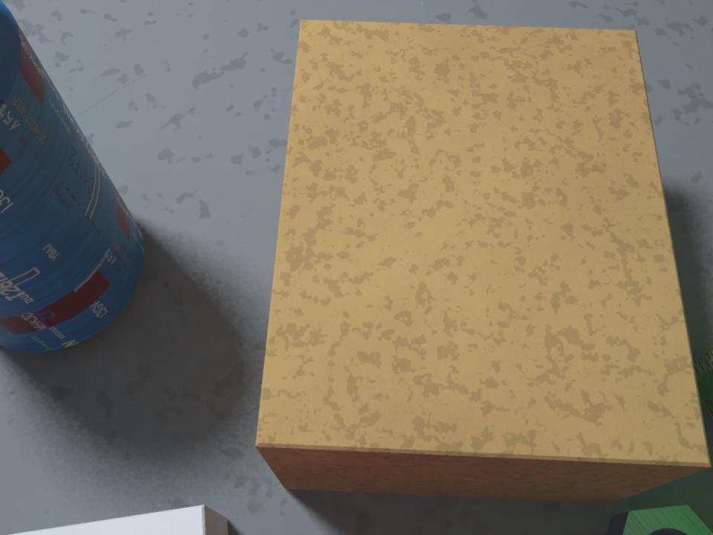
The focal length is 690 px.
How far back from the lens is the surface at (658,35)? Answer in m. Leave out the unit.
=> 0.318
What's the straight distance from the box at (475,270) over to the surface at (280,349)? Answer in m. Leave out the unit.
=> 0.056
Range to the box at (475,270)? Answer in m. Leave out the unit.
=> 0.184
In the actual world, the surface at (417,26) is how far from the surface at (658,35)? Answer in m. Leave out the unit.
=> 0.157
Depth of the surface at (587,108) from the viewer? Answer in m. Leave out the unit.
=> 0.207
